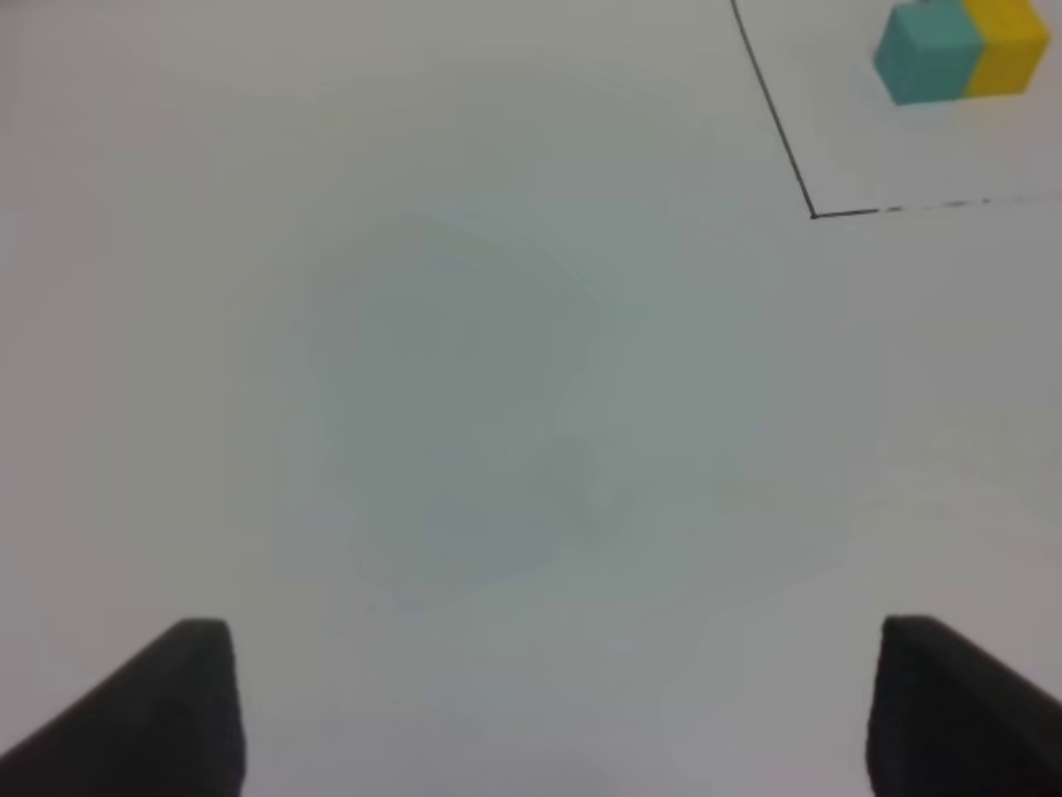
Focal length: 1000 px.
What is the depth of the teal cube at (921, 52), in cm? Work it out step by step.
Real size ≈ 6.1 cm
Edges: (874, 56), (983, 47)
Apparent size = √((983 - 874)² + (56 - 47)²) = 109 px
Depth = focal length × real size / apparent size = 1000 × 6.1 / 109 = 56.0 cm
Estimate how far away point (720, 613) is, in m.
0.404
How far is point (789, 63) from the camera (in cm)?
60.4
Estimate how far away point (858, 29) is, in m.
0.623
